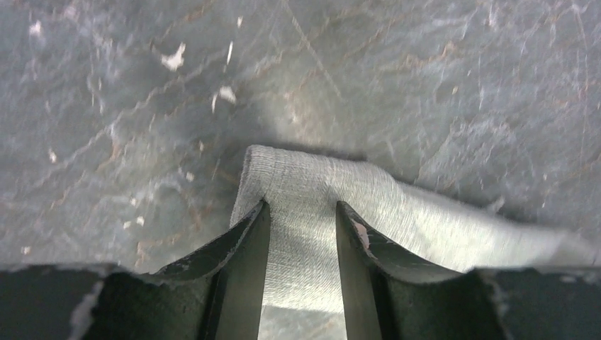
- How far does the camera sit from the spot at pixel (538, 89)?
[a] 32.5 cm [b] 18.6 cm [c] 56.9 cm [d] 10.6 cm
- [b] 18.6 cm
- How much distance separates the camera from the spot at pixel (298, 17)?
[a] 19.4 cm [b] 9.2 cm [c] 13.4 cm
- [c] 13.4 cm
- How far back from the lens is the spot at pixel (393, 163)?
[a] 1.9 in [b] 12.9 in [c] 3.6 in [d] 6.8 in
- [d] 6.8 in
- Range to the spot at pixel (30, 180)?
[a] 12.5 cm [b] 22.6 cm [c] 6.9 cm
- [a] 12.5 cm
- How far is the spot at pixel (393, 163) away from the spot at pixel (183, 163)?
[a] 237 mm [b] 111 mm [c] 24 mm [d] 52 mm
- [b] 111 mm
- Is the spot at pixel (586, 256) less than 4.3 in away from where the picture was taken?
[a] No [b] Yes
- [a] No
